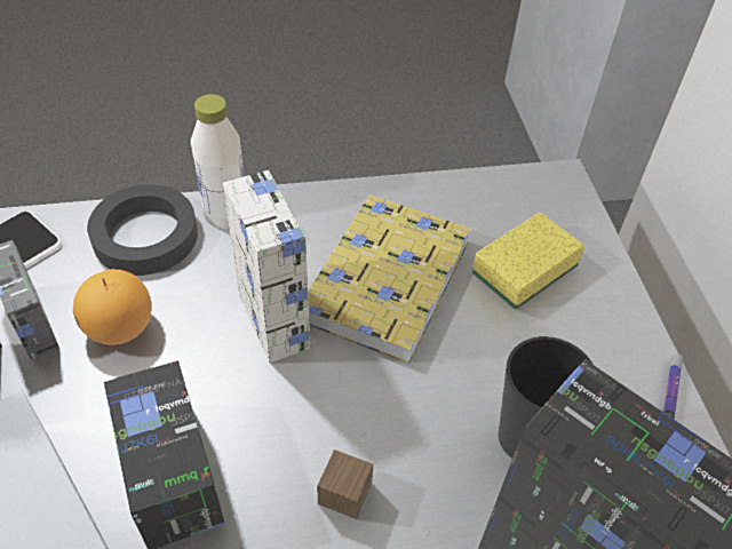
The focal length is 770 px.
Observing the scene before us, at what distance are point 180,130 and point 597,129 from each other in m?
1.058

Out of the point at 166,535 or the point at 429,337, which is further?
the point at 429,337

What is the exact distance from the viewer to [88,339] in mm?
749

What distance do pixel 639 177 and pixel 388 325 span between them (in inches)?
52.22

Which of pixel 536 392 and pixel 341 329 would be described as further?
pixel 341 329

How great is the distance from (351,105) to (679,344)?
1369 millimetres

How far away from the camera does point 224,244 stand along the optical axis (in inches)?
32.87

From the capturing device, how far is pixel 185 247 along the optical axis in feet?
2.667

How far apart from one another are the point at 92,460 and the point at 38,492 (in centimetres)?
9.6

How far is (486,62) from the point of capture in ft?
7.506

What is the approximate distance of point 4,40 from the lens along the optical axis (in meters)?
2.277

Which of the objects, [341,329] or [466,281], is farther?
[466,281]

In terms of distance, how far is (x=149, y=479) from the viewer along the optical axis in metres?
0.580

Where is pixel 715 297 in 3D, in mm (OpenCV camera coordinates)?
(394, 26, 870)

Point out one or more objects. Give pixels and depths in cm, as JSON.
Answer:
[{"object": "bottle", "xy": [215, 157], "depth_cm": 77.1}, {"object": "book", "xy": [387, 277], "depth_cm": 78.2}, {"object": "box", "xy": [24, 304], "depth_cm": 68.3}]

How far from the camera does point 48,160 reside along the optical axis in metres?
1.948

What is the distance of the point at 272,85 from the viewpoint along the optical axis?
2.181 metres

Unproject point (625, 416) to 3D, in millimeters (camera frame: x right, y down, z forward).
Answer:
(120, 66, 357)
